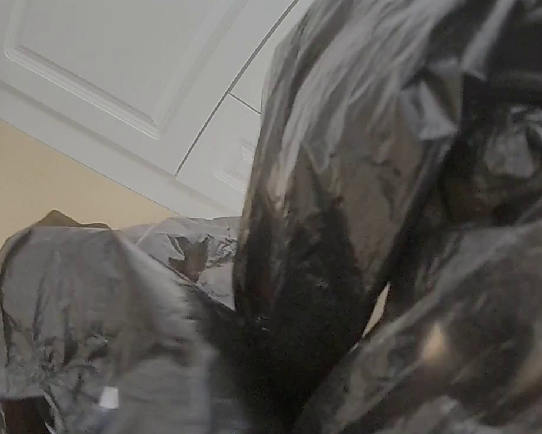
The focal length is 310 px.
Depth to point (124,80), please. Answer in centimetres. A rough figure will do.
42 centimetres

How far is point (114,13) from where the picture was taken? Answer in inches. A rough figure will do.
14 inches

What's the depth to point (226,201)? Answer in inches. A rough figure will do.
22 inches

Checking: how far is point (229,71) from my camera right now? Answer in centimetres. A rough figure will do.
41 centimetres

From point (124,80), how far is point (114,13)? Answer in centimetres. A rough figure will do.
10 centimetres

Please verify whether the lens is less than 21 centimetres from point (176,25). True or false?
false

